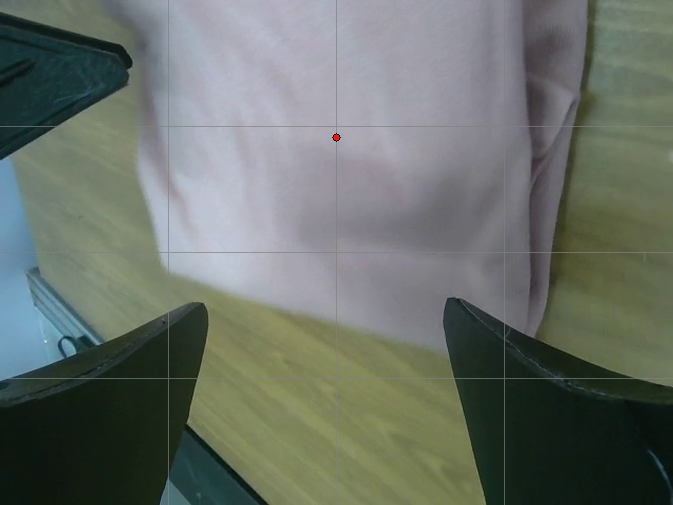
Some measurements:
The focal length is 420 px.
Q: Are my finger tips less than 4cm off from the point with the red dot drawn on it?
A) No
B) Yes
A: A
